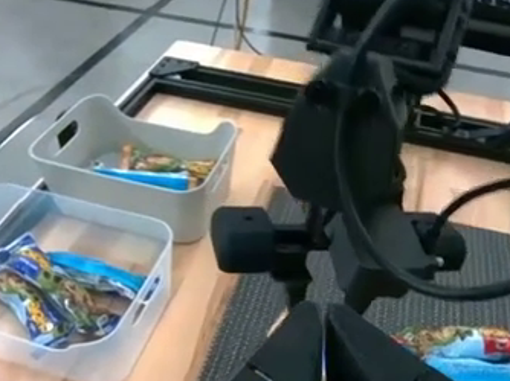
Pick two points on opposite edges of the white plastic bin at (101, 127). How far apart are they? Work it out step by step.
Physical size ≈ 21.1 cm
Opposite edges: (33, 146), (227, 187)
Size in the image = √((227 - 33)² + (187 - 146)²) = 198 px
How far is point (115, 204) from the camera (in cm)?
51.7
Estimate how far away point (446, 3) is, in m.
0.271
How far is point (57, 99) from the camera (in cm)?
225.8
